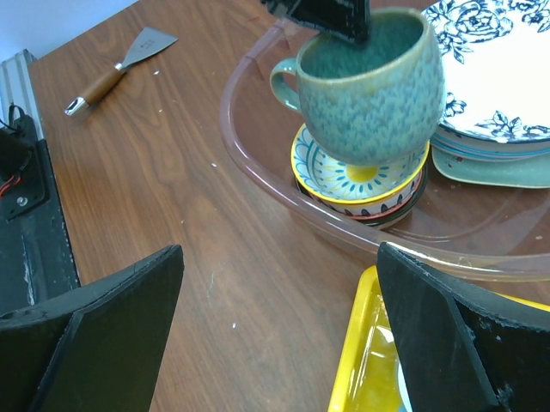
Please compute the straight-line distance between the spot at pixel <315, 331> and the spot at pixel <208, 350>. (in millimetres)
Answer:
119 mm
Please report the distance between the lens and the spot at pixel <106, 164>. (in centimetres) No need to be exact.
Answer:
51 cm
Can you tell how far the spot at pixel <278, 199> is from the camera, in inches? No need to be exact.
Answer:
10 in
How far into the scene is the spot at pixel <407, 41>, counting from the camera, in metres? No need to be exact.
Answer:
0.25 m
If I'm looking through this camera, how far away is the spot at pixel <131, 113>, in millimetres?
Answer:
539 mm
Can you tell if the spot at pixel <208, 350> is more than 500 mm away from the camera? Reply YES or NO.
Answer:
NO
